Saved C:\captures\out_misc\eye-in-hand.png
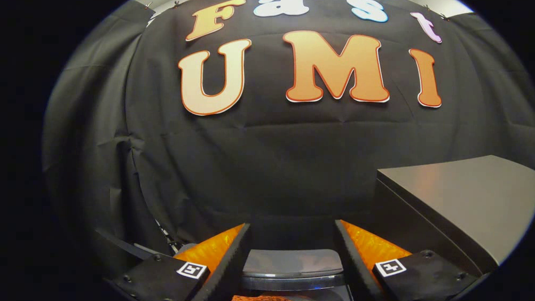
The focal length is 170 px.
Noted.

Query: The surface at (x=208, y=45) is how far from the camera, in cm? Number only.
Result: 60.6
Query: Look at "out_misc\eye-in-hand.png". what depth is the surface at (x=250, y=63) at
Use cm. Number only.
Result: 58.2
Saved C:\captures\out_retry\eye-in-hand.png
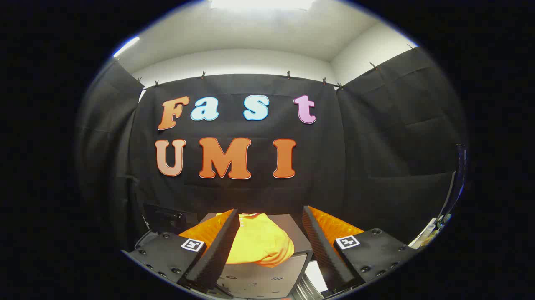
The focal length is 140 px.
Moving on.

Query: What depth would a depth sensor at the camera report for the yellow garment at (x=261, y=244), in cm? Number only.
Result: 35.6
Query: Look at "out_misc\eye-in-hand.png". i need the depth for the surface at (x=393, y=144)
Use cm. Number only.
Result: 53.7
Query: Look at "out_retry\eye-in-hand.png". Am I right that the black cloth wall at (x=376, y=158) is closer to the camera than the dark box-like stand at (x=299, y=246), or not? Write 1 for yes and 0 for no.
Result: 0
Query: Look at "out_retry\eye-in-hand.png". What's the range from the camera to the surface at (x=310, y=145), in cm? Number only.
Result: 118.3
